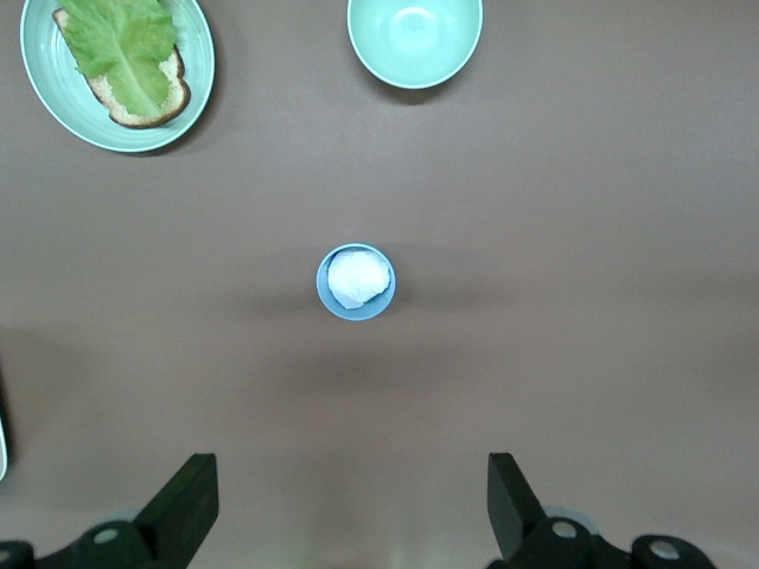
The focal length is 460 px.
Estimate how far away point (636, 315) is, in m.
0.583
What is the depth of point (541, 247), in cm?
56.2
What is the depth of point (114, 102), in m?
0.495
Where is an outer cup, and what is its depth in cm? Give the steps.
Location: (383, 299)
Endpoints: (316, 282), (395, 282)
Span in the image = 395 - 316 = 79 px
True span: about 8.5 cm
Depth = focal length * true span / span in the image = 460 * 8.5 / 79 = 49.5 cm
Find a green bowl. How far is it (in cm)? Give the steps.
Location: (415, 44)
Endpoints: (352, 44), (476, 44)
Span in the image = 476 - 352 = 124 px
True span: about 12.7 cm
Depth = focal length * true span / span in the image = 460 * 12.7 / 124 = 47.1 cm
